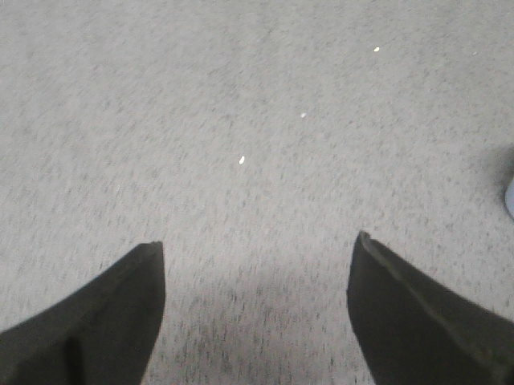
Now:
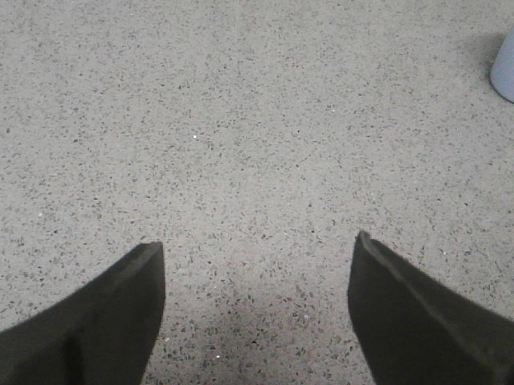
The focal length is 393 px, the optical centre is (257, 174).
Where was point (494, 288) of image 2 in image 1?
out of view
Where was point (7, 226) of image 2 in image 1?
out of view
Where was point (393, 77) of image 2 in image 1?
[408, 206]
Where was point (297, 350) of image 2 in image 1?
out of view
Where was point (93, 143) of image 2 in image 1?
hidden
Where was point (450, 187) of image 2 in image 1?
hidden
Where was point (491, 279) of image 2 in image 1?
out of view
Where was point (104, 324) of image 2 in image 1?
on the gripper
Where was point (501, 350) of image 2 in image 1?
on the gripper
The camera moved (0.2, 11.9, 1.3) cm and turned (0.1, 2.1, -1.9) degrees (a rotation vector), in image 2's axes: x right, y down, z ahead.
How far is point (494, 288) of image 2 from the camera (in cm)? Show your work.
Same point in image 1: out of view, so can't triangulate
Depth: about 25.5 cm
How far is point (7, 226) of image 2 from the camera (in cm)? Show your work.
Same point in image 1: out of view, so can't triangulate
Depth: about 24.9 cm
